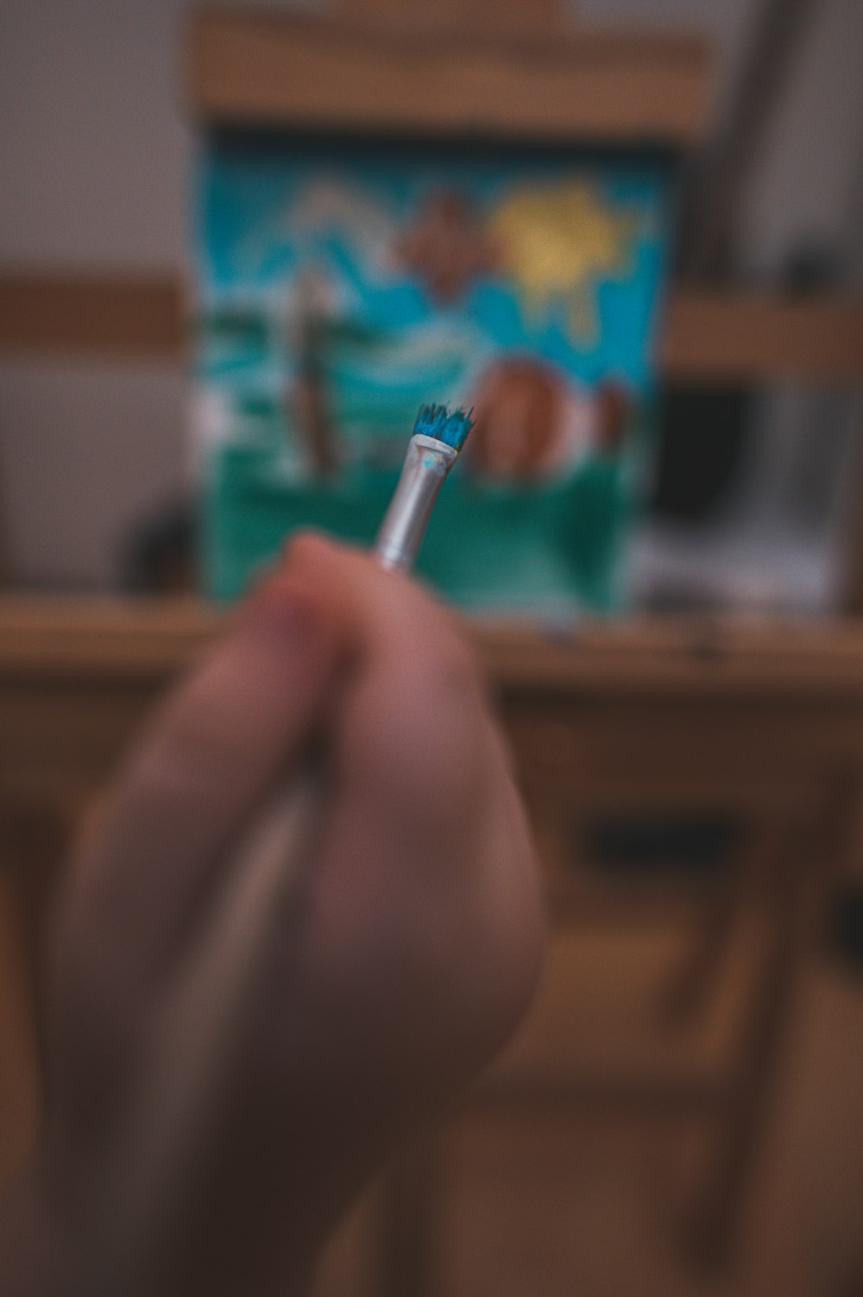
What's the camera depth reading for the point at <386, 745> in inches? roughly 6.6 inches
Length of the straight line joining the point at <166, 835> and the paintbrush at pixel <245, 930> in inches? roughly 0.7 inches
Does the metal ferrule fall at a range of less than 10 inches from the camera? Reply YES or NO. YES
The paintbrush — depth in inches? roughly 6.3 inches
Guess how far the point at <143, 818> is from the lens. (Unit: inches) roughly 6.4 inches
